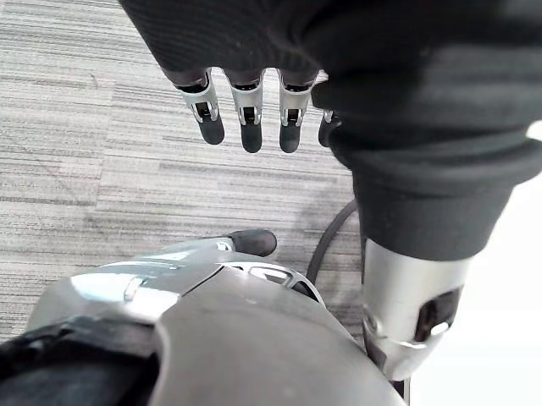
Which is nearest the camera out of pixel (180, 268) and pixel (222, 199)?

pixel (180, 268)

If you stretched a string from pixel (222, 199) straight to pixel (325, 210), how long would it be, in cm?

23.5

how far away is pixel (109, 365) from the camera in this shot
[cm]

6.3

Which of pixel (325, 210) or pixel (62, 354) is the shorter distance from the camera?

pixel (62, 354)

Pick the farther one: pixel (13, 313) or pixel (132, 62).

pixel (132, 62)

